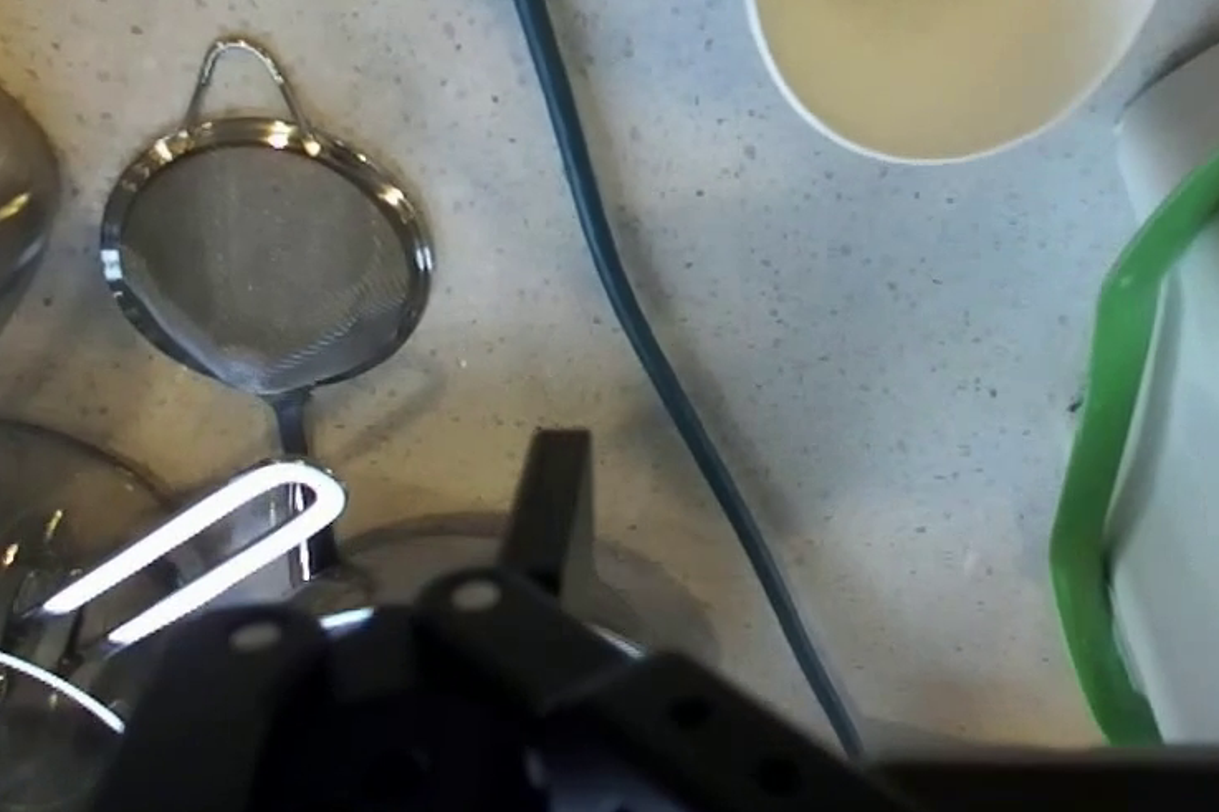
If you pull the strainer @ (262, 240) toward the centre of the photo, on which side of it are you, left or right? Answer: right
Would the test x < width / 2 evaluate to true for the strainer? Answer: yes
